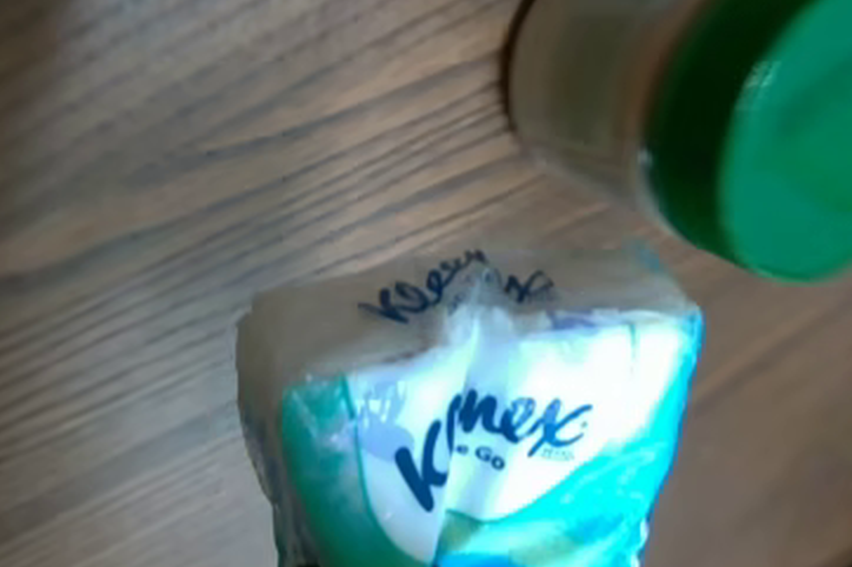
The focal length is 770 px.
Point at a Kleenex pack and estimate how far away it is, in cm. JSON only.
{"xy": [464, 382], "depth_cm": 8.2}
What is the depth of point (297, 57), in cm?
18.9
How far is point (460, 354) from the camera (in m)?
0.080
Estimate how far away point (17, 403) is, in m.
0.205
